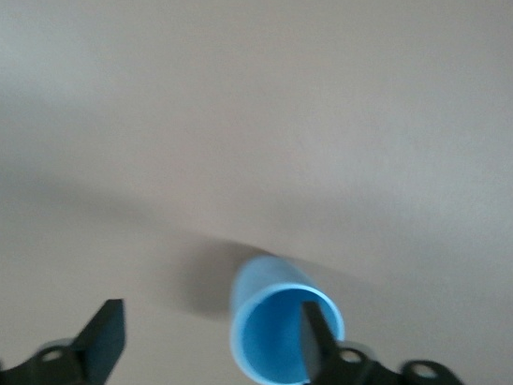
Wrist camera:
Would moving the gripper 6 cm in its pointing direction leave it still before the blue cup? Answer in JSON. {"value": true}
Should the end effector go left or right so it's aligned with the blue cup? Answer in JSON. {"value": "right"}
Looking through the gripper camera, what's the vertical distance between the gripper's aim line and the blue cup? Measure in centimetres. A rough figure will do. Answer in JSON. Positive means down. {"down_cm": 8}
